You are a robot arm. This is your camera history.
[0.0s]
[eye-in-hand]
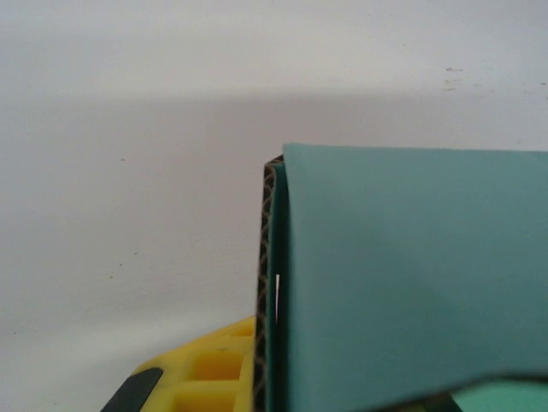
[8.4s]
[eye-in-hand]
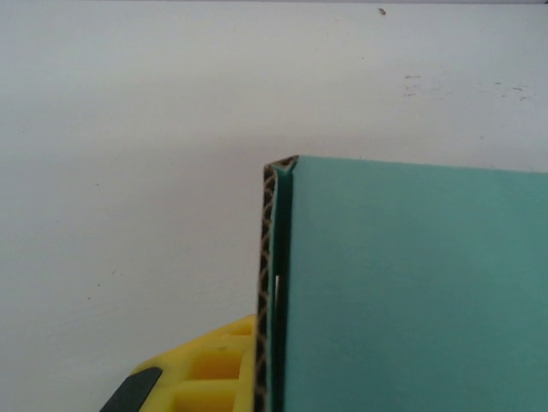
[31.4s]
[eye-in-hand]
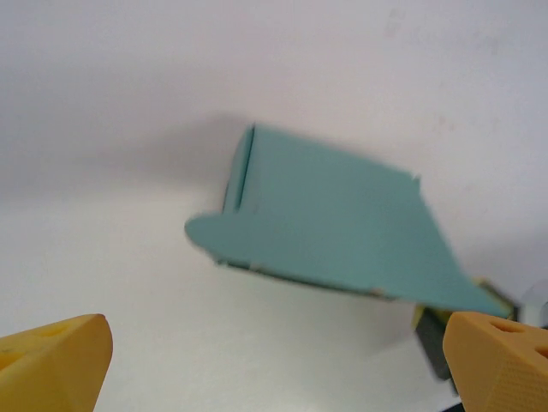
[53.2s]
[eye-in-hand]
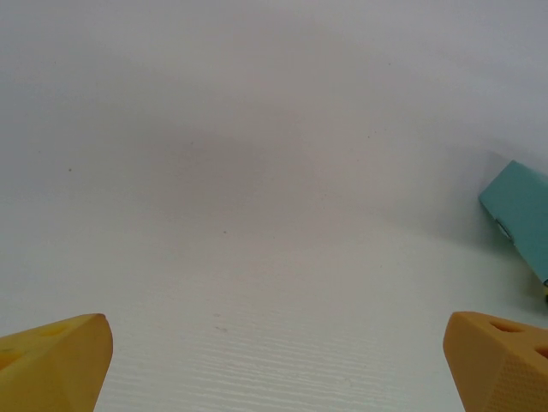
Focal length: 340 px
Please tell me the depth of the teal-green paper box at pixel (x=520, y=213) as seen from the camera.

~242 millimeters

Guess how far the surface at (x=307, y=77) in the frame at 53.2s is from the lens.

~276 millimeters

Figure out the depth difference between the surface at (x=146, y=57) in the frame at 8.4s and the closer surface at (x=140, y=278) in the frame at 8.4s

~94 millimeters

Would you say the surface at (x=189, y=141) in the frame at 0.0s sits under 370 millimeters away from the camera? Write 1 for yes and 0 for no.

1

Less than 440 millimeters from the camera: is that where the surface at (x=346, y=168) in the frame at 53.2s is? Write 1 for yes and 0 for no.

1

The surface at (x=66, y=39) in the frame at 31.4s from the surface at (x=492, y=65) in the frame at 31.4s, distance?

~468 millimeters

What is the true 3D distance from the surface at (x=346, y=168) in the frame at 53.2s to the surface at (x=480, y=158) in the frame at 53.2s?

~134 millimeters

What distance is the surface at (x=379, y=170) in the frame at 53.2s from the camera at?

~271 millimeters

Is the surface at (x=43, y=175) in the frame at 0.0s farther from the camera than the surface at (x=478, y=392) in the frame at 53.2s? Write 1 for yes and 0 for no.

1

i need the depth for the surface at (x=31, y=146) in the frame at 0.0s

~216 millimeters

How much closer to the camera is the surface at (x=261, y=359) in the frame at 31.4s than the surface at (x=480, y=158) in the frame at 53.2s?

43 millimeters

